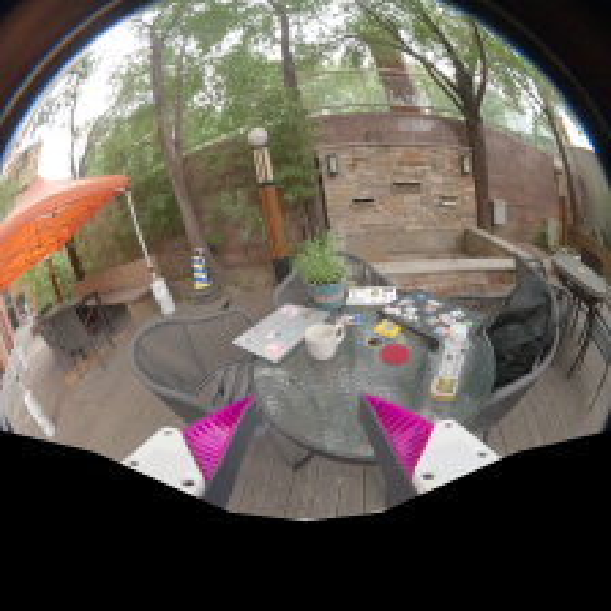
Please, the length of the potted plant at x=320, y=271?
1.0 ft
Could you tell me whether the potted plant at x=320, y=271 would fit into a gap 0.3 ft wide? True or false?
False
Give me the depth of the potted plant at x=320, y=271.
3.0 ft
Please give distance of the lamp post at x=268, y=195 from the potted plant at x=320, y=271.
6.8 ft
